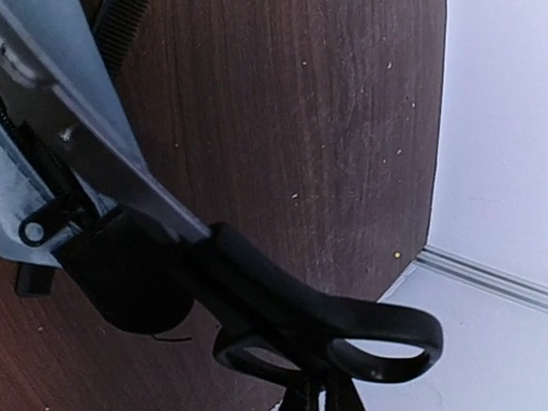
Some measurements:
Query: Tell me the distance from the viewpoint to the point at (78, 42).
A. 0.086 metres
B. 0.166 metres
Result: A
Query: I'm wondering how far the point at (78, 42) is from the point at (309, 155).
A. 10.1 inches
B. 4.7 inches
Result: A
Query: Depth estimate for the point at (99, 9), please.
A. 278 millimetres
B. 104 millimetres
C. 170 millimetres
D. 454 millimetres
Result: C
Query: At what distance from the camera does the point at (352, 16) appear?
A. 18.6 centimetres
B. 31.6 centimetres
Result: B
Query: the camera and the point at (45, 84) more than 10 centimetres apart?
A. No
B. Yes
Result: A
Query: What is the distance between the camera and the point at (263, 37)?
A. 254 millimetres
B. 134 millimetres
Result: A
